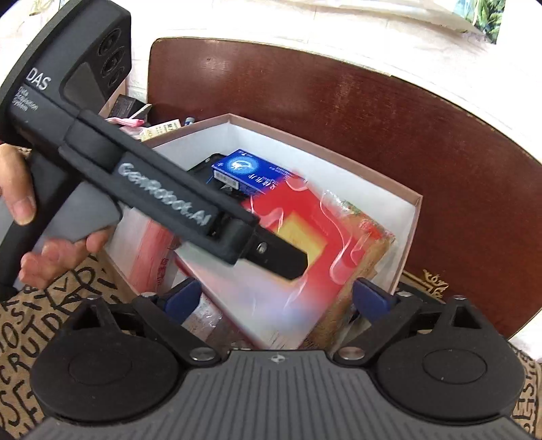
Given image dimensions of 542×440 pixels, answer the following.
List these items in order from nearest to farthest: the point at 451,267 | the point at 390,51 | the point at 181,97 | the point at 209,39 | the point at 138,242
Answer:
the point at 138,242, the point at 390,51, the point at 451,267, the point at 209,39, the point at 181,97

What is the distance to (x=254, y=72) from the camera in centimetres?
32.2

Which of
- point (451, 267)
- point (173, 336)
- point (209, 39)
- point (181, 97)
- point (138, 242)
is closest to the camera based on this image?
point (173, 336)

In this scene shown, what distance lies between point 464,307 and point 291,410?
0.237 feet

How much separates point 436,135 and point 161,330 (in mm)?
297

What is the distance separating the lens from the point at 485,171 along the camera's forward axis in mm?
210

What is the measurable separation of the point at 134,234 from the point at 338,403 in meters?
0.241

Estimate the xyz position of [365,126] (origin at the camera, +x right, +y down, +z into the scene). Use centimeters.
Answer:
(10.3, -11.1, 27.5)

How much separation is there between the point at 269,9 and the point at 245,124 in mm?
192

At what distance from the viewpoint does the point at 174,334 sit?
6.4cm

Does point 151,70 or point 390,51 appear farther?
point 151,70

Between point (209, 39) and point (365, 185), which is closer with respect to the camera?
point (365, 185)

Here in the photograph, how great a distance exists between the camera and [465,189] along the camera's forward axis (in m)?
0.233

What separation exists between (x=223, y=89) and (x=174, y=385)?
410mm

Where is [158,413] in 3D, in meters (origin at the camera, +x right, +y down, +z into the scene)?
(-0.024, 0.039, 0.035)

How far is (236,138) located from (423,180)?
27.1 centimetres

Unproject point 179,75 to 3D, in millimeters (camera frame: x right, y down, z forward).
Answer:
(-191, -277, 401)

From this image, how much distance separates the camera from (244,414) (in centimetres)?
3.8

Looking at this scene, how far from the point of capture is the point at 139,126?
40.7 cm

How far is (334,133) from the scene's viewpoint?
0.301 metres

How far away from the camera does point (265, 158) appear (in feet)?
1.152

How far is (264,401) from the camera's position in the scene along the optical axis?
1.63 inches

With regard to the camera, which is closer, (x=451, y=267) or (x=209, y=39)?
(x=451, y=267)
